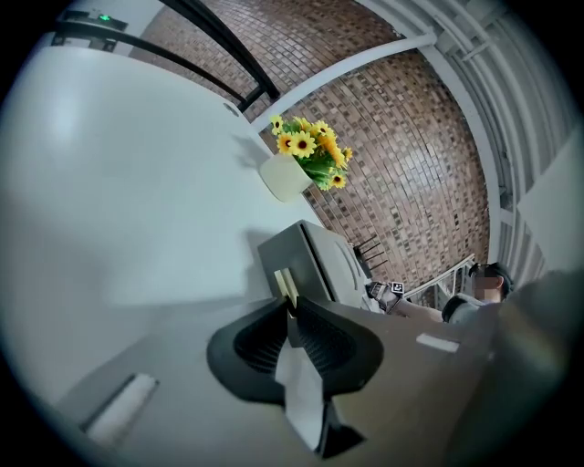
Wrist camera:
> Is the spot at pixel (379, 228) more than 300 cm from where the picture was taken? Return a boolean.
false
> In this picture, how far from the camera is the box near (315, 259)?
approx. 12.1 cm
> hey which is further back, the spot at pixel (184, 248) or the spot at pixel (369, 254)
the spot at pixel (369, 254)
